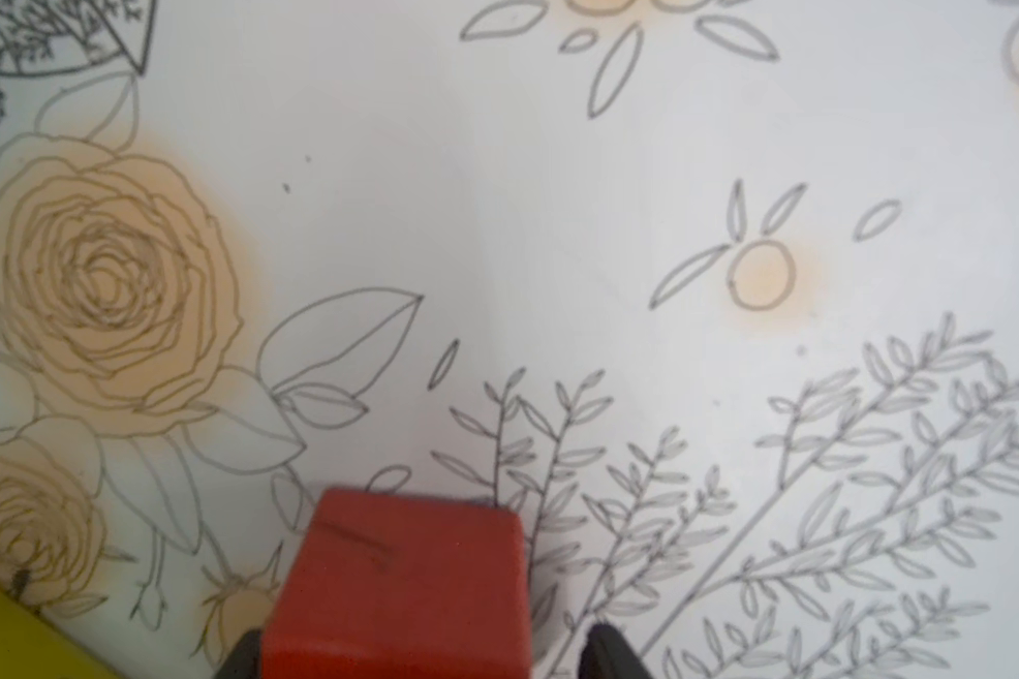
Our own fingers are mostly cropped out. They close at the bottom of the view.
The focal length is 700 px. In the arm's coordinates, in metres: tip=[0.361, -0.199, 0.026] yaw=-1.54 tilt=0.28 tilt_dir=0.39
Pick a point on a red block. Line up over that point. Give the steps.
Red block: pixel (398, 638)
Where the gripper would land: (419, 658)
Error right in the image ≈ -0.002 m
Error up in the image ≈ 0.015 m
Image right, in the arm's axes = (cos(yaw), sin(yaw)) = (cos(-1.54), sin(-1.54)) = (0.031, -1.000)
Image up, in the arm's axes = (-sin(yaw), cos(yaw)) = (1.000, 0.031)
Move = error right × image right + error up × image up = -0.002 × (0.031, -1.000) + 0.015 × (1.000, 0.031) = (0.015, 0.002) m
Target = tip + move = (0.361, -0.199) + (0.015, 0.002) = (0.376, -0.197) m
Distance to move = √(0.015² + 0.002²) = 0.015 m
Lined up already (within 0.02 m)? 0.015 < 0.02, so yes
